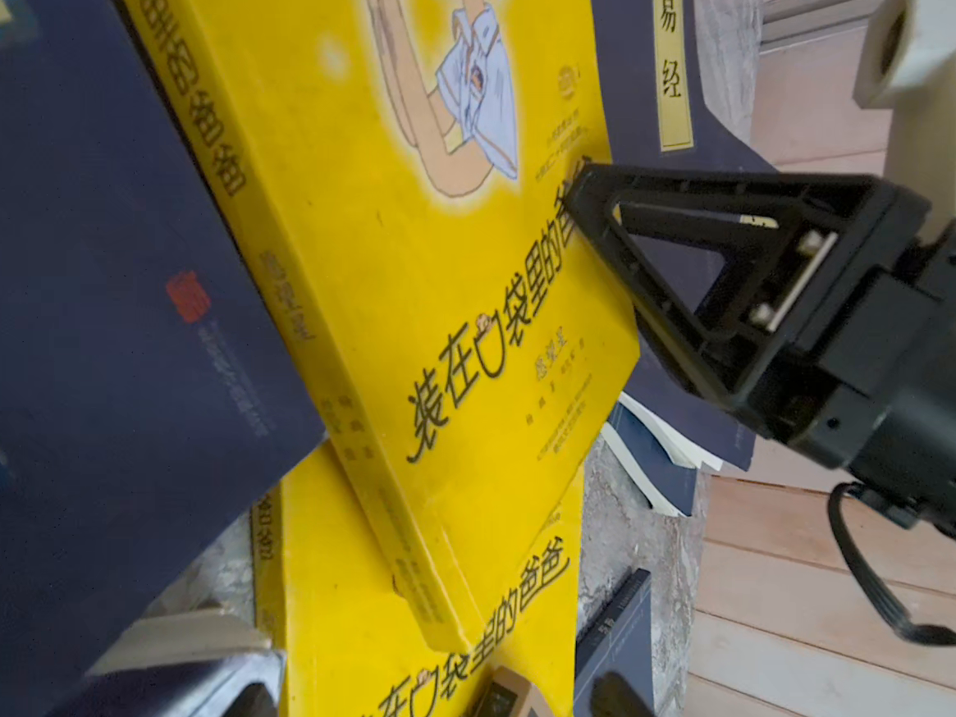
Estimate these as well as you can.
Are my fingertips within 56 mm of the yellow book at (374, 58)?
nope
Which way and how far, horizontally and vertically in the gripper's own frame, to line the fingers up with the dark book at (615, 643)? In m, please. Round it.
right: 0.10 m / down: 0.17 m
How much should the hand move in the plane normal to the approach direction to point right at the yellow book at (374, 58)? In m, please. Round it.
left: 0.01 m / up: 0.09 m
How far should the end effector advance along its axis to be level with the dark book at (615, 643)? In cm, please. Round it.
15 cm
